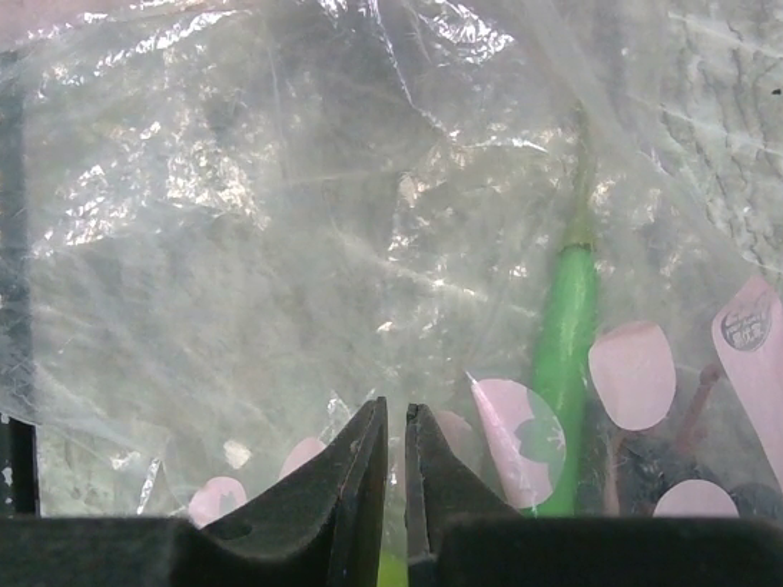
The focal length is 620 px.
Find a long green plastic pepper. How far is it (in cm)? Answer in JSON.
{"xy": [568, 321], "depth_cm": 20.0}
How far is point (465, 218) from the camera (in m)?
0.20
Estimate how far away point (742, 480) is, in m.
0.15
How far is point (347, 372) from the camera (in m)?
0.21
